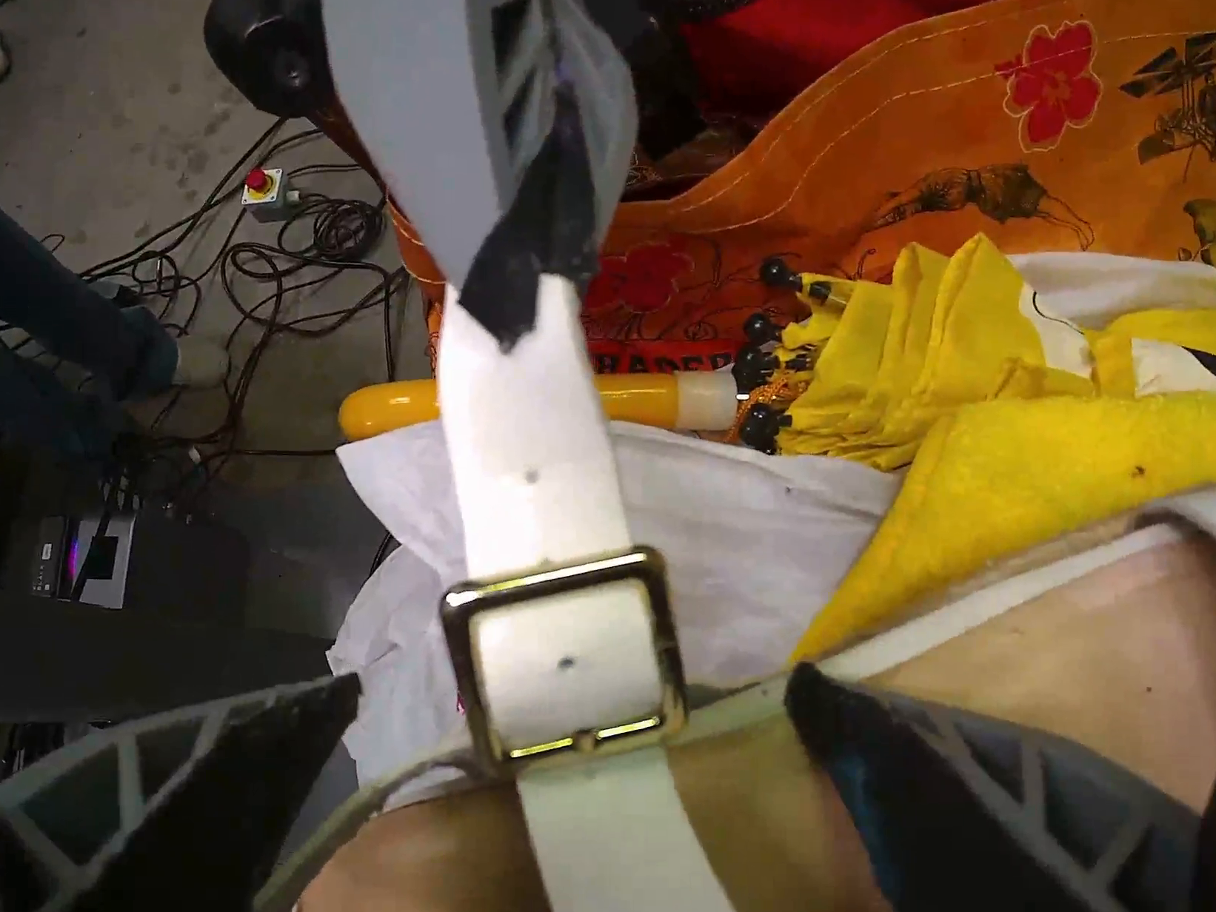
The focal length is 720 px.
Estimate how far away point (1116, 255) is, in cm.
23.1
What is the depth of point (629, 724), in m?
0.093
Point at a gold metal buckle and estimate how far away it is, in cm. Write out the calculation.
Pixel: (640, 562)
Edges: (456, 683), (676, 636)
Apparent size = √((676 - 456)² + (683 - 636)²) = 225 px
True size ≈ 2.9 cm
Depth = focal length · true size / apparent size = 720 · 2.9 / 225 = 9.3 cm
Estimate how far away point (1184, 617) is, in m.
0.103
